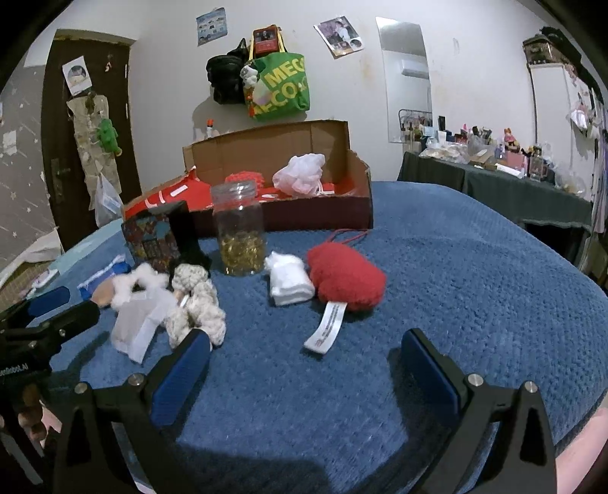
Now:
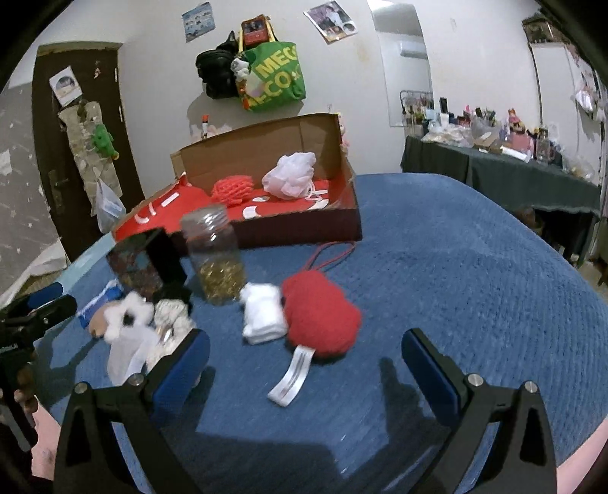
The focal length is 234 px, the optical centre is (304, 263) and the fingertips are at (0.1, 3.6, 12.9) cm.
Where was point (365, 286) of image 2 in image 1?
[380, 262]
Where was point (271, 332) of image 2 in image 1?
[299, 293]
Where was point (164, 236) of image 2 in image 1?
[185, 210]
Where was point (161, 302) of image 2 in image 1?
[181, 266]
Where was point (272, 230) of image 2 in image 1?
[289, 216]
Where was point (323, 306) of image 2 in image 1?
[353, 263]
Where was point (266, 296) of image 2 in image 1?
[292, 263]
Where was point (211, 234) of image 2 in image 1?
[239, 203]
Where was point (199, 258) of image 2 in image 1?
[224, 229]
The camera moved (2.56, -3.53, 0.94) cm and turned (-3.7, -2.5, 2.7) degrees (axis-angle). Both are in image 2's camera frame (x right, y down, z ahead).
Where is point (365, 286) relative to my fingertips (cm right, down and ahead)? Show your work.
Match in image 1: (380, 262)
Lens distortion: small
Corrected for the turn = (380, 262) rotated by (3.7, 2.5, -2.7) degrees = (391, 243)
Disparity in y = 243 - 286 = -43 px
Pixels from centre = 243 - 263 = -20 px
Depth = (focal length * move down - pixels from centre * move ahead) / disparity = (234 * (-3.53) - (-20) * 0.94) / (-43) = (-826.02 - (-18.8)) / (-43) = -807.22 / (-43) = 18.8 cm
Right of the camera = (x - centre x) * depth / focal length = (365 - 304) * 18.8 / 234 = 4.9 cm
Down from the camera = (y - centre y) * depth / focal length = (286 - 263) * 18.8 / 234 = 1.8 cm
From the fingertips = (right, down, depth) - fingertips = (4.9, 1.8, 18.8) - (0.1, 3.6, 12.9) = (4.8, -1.8, 5.9) cm
If I closed now, would that point be between the fingertips? no
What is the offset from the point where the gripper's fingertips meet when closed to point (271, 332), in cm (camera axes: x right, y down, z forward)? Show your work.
Match in image 1: (299, 293)
Lens distortion: small
Corrected for the turn = (299, 293) rotated by (3.7, 2.5, -2.7) degrees = (310, 278)
Disparity in y = 278 - 332 = -54 px
Pixels from centre = 278 - 263 = 15 px
Depth = (focal length * move down - pixels from centre * move ahead) / disparity = (234 * (-3.53) - 15 * 0.94) / (-54) = (-826.02 - 14.1) / (-54) = -840.12 / (-54) = 15.6 cm
Right of the camera: about -2.3 cm
Down from the camera: about 4.8 cm
From the fingertips = (right, down, depth) - fingertips = (-2.3, 4.8, 15.6) - (0.1, 3.6, 12.9) = (-2.4, 1.2, 2.7) cm
If I closed now, would that point be between the fingertips? no
